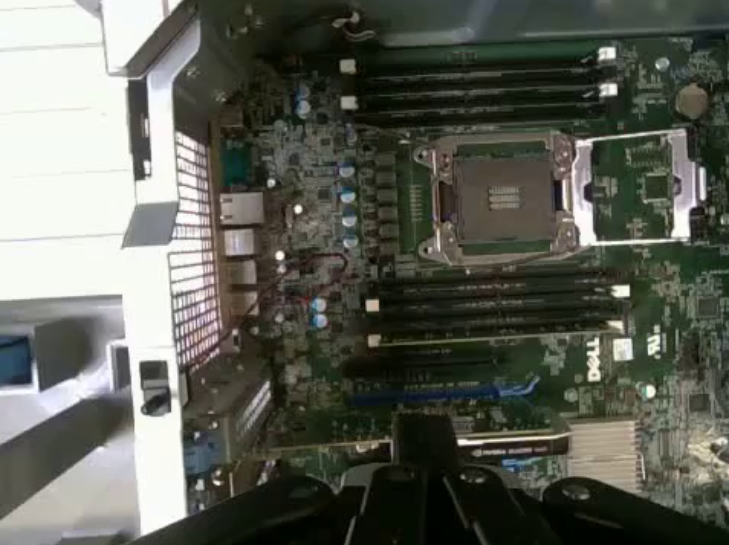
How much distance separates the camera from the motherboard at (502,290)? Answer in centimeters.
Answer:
35.3 centimeters
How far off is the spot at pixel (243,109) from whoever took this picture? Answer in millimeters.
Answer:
346 millimeters
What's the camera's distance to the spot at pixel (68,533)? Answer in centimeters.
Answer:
38.4 centimeters
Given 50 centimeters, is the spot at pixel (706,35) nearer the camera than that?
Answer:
Yep
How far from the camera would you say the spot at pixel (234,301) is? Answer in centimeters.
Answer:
34.1 centimeters
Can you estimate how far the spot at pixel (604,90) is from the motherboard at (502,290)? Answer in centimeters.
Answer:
12.6 centimeters
